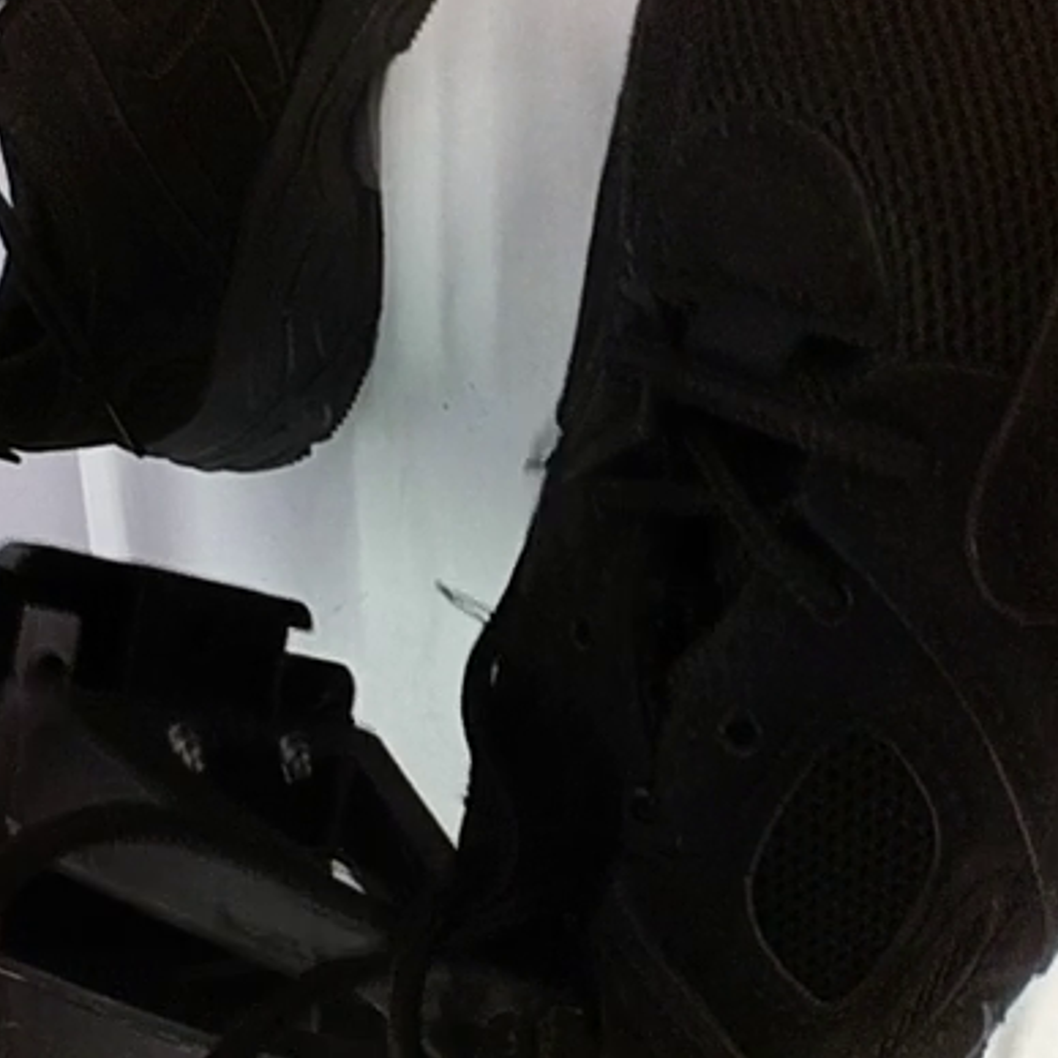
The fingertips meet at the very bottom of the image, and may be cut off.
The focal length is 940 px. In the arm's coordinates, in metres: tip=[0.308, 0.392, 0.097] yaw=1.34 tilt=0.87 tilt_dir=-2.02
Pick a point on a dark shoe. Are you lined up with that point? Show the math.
Dark shoe: pixel (175, 69)
Spot straight below the gripper: (579, 1028)
Offset right in the picture ≈ -0.158 m
Offset up in the picture ≈ 0.133 m
Picture right, in the arm's axes = (cos(yaw), sin(yaw)) = (cos(1.34), sin(1.34)) = (0.229, 0.973)
Picture up, in the arm's axes = (-sin(yaw), cos(yaw)) = (-0.973, 0.229)
Move = offset right * picture right + offset up * picture up = -0.158 * (0.229, 0.973) + 0.133 * (-0.973, 0.229) = (-0.166, -0.123) m
Goal = tip + move = (0.308, 0.392) + (-0.166, -0.123) = (0.142, 0.269) m
Length of the move = sqrt((-0.166)^2 + (-0.123)^2) = 0.207 m
Lined up (within 0.02 m)? 0.207 >= 0.02, so no
